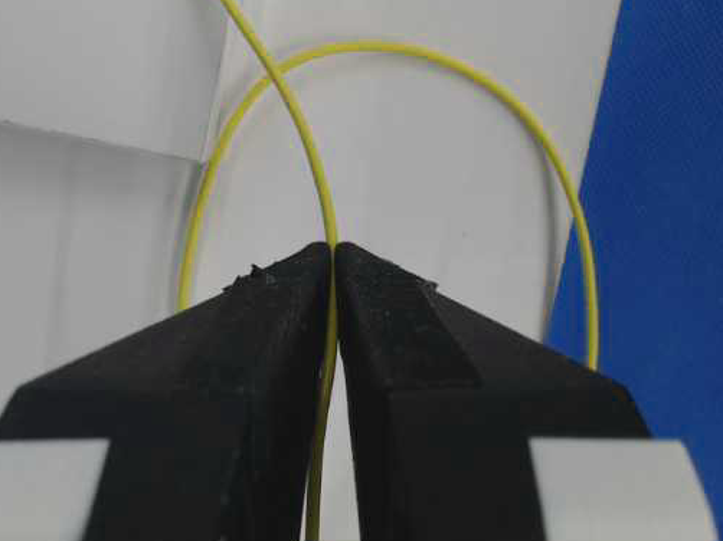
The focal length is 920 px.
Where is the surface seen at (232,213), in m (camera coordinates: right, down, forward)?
(-0.031, -0.014, 0.217)

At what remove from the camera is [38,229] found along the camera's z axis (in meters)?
0.208

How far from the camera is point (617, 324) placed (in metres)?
0.234

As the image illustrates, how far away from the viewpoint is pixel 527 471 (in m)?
0.069

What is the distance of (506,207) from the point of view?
22.5cm

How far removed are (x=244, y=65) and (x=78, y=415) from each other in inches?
5.84

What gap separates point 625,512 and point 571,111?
0.170 metres

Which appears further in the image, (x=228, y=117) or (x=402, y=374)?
(x=228, y=117)

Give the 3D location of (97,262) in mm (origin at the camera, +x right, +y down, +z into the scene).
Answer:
(-62, -2, 211)

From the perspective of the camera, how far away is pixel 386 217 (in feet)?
0.728

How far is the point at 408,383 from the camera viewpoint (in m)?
0.083

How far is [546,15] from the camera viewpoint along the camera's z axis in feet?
0.710

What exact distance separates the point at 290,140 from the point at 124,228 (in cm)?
4.4

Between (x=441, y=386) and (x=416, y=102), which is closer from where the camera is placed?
(x=441, y=386)

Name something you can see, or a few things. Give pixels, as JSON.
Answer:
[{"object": "solder", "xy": [301, 124]}]

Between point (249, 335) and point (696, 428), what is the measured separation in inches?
7.01

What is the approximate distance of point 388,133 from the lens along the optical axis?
218mm
